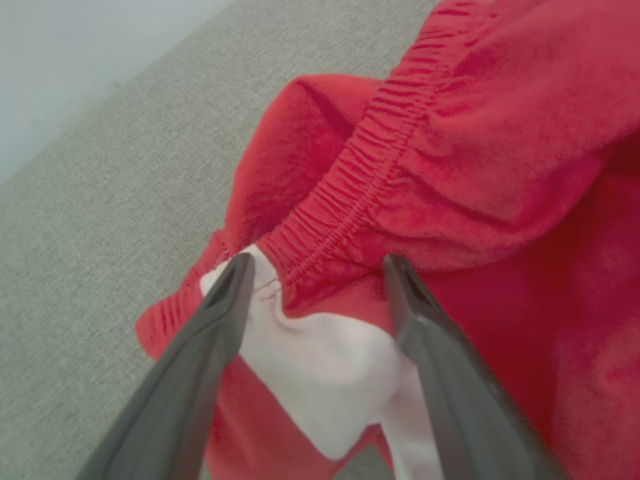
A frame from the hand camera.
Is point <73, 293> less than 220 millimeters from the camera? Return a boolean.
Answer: True
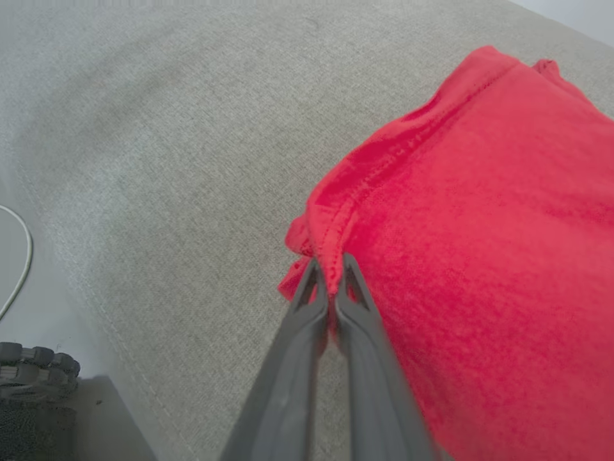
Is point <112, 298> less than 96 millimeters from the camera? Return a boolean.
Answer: False
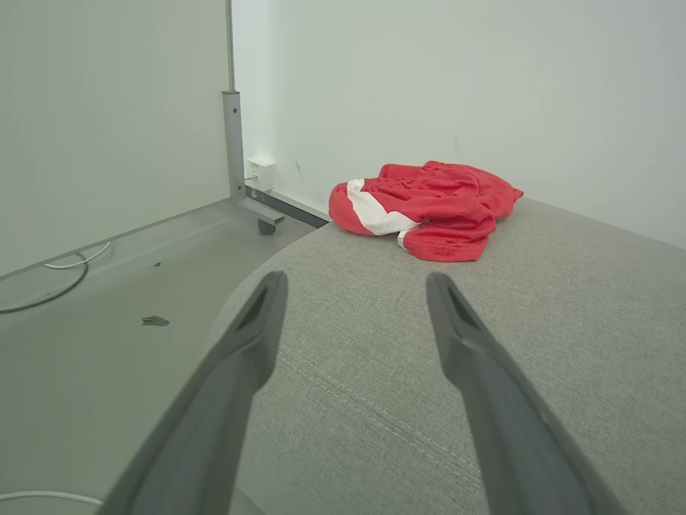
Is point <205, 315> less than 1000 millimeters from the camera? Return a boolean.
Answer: True
